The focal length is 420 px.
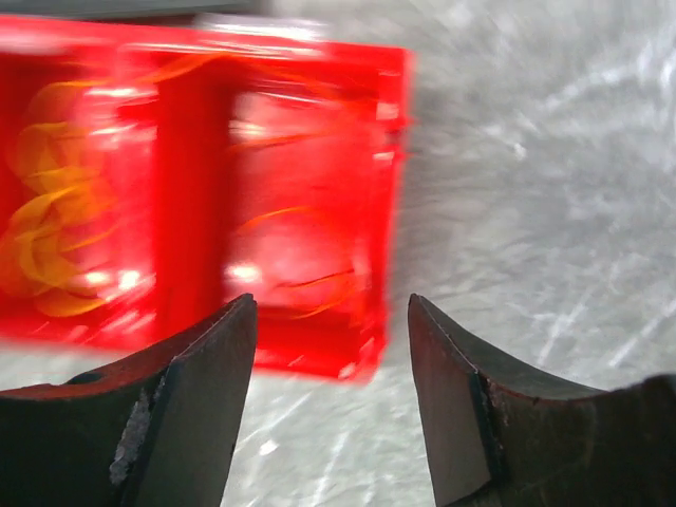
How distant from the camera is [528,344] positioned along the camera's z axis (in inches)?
10.76

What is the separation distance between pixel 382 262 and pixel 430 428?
0.294ft

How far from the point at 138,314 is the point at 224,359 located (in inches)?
4.39

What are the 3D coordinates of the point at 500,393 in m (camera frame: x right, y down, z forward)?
(0.024, 0.022, 0.064)

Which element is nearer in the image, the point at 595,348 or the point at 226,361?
the point at 226,361

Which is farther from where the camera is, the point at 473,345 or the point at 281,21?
the point at 281,21

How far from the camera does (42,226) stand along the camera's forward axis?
26.0cm

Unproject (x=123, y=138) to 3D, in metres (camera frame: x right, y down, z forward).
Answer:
(-0.097, -0.049, 0.179)

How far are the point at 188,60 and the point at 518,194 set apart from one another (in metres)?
0.194

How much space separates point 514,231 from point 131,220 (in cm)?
21.4

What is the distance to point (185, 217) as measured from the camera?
0.220m

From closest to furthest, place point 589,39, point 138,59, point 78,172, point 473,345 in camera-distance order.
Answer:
point 473,345 → point 138,59 → point 589,39 → point 78,172

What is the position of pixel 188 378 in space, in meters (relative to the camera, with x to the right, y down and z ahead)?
(-0.033, 0.027, 0.086)

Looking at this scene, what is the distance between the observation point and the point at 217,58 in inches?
6.69

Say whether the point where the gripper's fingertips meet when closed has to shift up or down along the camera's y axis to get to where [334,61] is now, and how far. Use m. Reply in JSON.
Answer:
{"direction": "up", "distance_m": 0.095}

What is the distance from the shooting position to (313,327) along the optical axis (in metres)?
0.265

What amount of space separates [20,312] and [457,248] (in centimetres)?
27.4

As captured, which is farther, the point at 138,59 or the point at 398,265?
the point at 398,265

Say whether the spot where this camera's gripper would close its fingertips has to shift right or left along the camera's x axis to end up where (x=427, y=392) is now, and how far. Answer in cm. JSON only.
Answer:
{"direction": "right", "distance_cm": 2.7}

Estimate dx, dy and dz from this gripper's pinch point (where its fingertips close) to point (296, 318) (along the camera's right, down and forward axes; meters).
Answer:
(-0.027, 0.025, 0.123)

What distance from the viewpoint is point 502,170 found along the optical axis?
9.81 inches

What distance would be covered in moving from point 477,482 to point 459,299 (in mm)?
205

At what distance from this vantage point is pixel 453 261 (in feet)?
0.864

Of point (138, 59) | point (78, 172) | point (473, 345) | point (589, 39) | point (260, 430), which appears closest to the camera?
point (473, 345)

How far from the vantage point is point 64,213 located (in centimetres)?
26.0

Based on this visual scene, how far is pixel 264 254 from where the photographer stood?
266 millimetres

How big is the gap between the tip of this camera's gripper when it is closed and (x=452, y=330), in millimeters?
54
